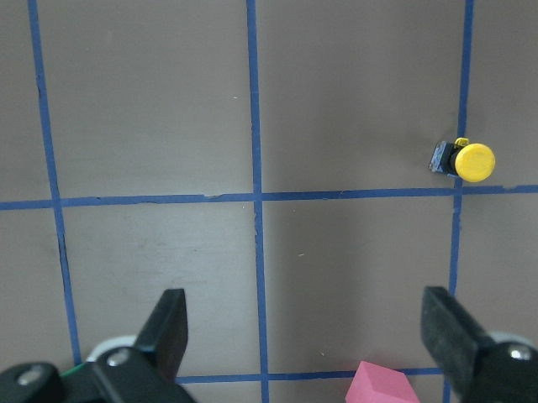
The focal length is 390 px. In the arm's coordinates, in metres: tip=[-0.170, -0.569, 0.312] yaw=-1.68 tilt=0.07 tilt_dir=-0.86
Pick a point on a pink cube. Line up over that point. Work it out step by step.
Pink cube: pixel (376, 384)
Going straight down, the gripper lands at: (279, 193)
Offset right in the image ≈ 0.108 m
Offset up in the image ≈ -0.222 m
Image right, in the arm's axes = (cos(yaw), sin(yaw)) = (cos(-1.68), sin(-1.68)) = (-0.109, -0.994)
Image up, in the arm's axes = (-sin(yaw), cos(yaw)) = (0.994, -0.109)
Move = offset right · image right + offset up · image up = 0.108 · (-0.109, -0.994) + (-0.222) · (0.994, -0.109) = (-0.232, -0.083) m
New position = tip + move = (-0.170, -0.569) + (-0.232, -0.083) = (-0.402, -0.652) m
Distance to move = √((-0.232)² + (-0.083)²) = 0.246 m
Lined up already (within 0.02 m)? 0.246 ≥ 0.02, so no
